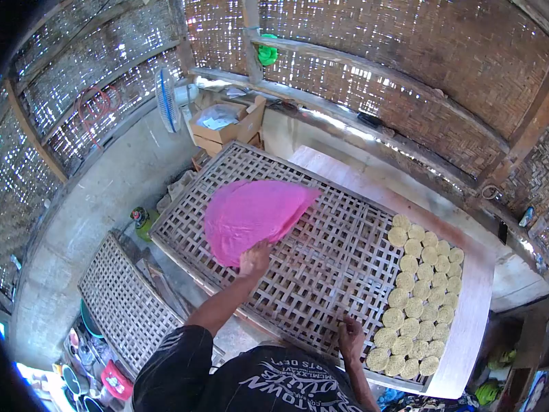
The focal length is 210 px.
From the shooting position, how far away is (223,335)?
113.2 centimetres

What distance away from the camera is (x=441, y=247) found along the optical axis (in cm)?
62.3

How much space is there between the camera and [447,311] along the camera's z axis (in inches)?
19.12

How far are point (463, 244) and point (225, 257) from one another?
963 mm

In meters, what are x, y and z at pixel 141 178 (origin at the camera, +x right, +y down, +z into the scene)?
(-0.975, -0.193, 1.306)

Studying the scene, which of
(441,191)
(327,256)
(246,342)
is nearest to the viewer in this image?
(327,256)

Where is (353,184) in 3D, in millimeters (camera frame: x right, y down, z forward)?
(326, -89, 831)

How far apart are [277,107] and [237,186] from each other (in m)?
0.521

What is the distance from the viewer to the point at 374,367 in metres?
0.442

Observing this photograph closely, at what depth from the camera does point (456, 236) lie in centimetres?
65.7

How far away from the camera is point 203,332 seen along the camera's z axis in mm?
315

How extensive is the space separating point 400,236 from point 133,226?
66.37 inches

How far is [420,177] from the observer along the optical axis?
2.575ft

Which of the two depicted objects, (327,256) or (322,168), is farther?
(322,168)

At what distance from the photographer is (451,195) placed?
2.399 ft

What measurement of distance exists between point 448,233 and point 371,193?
16.28 inches

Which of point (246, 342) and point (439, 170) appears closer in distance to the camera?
point (439, 170)

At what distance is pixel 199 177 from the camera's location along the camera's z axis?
2.812ft

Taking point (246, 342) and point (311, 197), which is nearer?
point (311, 197)

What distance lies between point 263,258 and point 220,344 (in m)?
0.950

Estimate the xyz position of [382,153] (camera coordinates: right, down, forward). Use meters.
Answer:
(0.517, -0.256, 0.903)

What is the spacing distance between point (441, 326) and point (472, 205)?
622 mm

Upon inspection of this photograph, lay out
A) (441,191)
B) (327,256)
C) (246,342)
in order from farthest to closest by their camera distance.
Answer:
(246,342) → (441,191) → (327,256)
